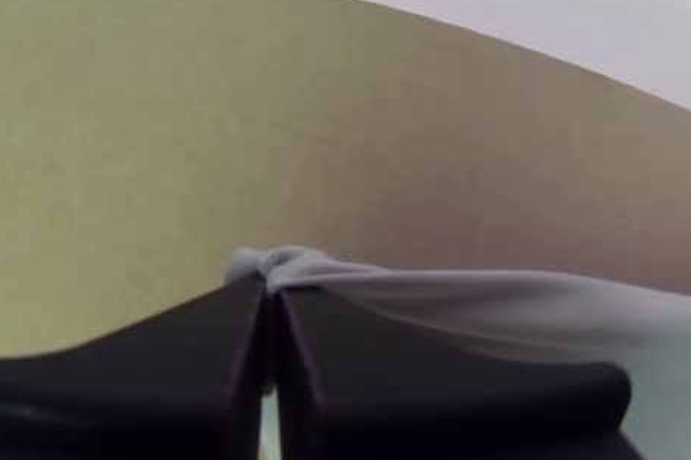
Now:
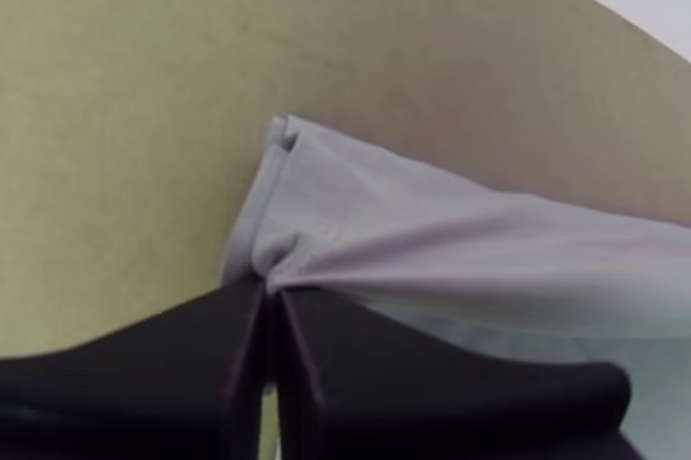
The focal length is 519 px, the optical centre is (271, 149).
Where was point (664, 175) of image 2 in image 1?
[635, 200]
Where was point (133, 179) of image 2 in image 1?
[169, 238]
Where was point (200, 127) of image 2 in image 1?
[219, 197]
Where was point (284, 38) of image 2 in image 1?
[280, 123]
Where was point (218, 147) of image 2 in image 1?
[234, 211]
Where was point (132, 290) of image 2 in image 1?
hidden
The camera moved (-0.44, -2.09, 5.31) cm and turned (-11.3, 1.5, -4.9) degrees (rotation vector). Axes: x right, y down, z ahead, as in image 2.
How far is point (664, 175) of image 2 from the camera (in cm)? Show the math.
Match in image 1: (635, 200)
Lens distortion: too large to triangulate
Depth by eye ≈ 28.7 cm
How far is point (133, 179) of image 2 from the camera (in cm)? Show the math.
Match in image 1: (169, 238)
Lens distortion: small
Corrected for the turn = (169, 238) rotated by (11.3, -1.5, 4.9) degrees = (153, 126)
Parallax in y = 126 - 179 = -53 px
Pixels from centre = 126 - 149 = -23 px
Depth = (focal length · move down - pixels from centre · move ahead) / parallax = (519 · (-2.09) - (-23) · 5.31) / (-53) = (-1084.71 - (-122.13)) / (-53) = -962.58 / (-53) = 18.2 cm
